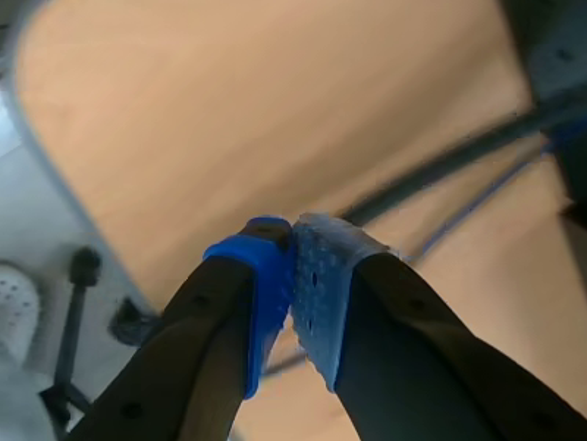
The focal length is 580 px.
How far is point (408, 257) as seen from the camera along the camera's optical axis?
0.337m

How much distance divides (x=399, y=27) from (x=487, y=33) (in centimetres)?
4.5

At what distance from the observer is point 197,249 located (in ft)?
1.052

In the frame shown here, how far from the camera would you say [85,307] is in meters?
1.092

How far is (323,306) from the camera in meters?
0.119

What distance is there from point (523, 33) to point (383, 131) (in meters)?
0.082

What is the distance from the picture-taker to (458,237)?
33.7 centimetres

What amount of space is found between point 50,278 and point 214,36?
0.946 m

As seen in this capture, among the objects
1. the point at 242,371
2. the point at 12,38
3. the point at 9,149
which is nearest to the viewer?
the point at 242,371

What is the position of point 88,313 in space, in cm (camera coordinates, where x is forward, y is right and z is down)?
(109.7, -40.0, 18.3)

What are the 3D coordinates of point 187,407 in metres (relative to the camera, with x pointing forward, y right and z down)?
(0.070, -0.013, 0.023)

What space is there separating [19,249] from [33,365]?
259mm

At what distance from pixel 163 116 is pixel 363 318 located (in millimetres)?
219

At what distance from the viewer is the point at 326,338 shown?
0.118m

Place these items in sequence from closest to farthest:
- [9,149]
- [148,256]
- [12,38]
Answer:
[12,38], [148,256], [9,149]

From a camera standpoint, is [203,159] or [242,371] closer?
[242,371]

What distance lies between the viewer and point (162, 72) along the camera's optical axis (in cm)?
28.7

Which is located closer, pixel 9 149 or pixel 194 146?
pixel 194 146

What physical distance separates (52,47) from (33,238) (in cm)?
88.3

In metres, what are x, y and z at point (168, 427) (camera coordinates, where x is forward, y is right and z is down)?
(0.066, -0.015, 0.024)

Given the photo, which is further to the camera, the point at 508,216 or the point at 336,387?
the point at 508,216

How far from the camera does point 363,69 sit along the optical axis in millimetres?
299

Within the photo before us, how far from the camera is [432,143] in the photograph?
31.7 cm
